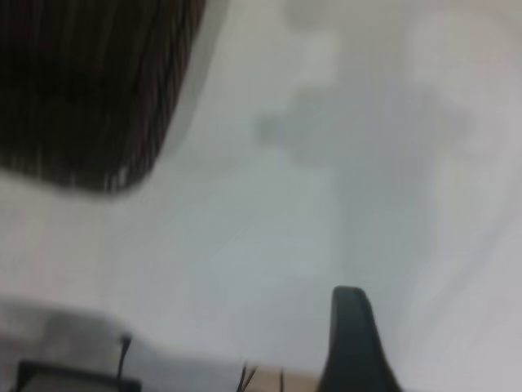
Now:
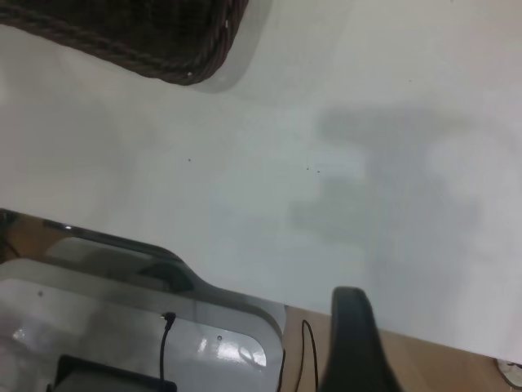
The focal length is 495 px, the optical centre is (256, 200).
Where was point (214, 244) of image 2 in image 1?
[159, 309]
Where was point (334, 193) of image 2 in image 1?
[285, 254]
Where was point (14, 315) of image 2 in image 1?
out of view
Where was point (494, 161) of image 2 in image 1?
[452, 220]
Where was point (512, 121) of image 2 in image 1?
[472, 179]
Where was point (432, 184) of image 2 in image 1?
[387, 243]
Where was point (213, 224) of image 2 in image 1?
[156, 289]
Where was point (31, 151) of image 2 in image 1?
out of view
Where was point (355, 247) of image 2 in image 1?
[308, 308]
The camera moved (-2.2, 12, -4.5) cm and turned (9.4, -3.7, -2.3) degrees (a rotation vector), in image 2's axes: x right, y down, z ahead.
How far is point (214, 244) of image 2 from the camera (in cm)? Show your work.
Same point in image 1: (159, 309)
Lens distortion: small
Corrected for the turn = (159, 309) rotated by (-9.4, 3.7, 2.3) degrees = (182, 393)
Parallax in y = 393 − 244 = 149 px
Pixels from centre = 393 − 200 = 193 px
Depth = (focal length × move down − pixels from centre × move ahead) / parallax = (495 × 12 − 193 × (-4.5)) / 149 = (5940 − (-868.5)) / 149 = 6808.5 / 149 = 45.7 cm
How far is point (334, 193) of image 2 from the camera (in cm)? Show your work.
Same point in image 1: (285, 254)
Lens distortion: small
Corrected for the turn = (285, 254) rotated by (-9.4, 3.7, 2.3) degrees = (315, 341)
Parallax in y = 341 − 193 = 148 px
Pixels from centre = 341 − 200 = 141 px
Depth = (focal length × move down − pixels from centre × move ahead) / parallax = (495 × 12 − 141 × (-4.5)) / 148 = (5940 − (-634.5)) / 148 = 6574.5 / 148 = 44.4 cm
